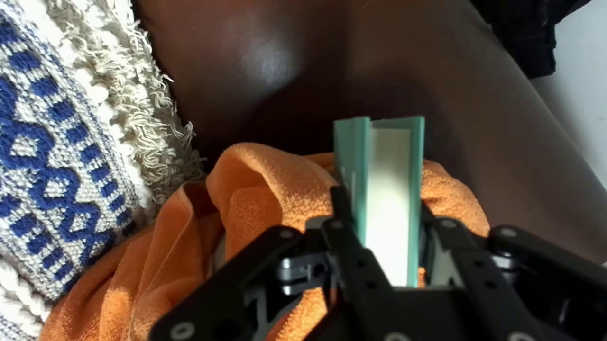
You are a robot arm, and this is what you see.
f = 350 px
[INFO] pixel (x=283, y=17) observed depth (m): 0.335
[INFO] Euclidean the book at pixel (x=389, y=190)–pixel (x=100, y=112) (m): 0.287
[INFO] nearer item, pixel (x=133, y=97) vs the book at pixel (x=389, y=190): book at pixel (x=389, y=190)
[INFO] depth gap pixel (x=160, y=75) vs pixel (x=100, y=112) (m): 0.055
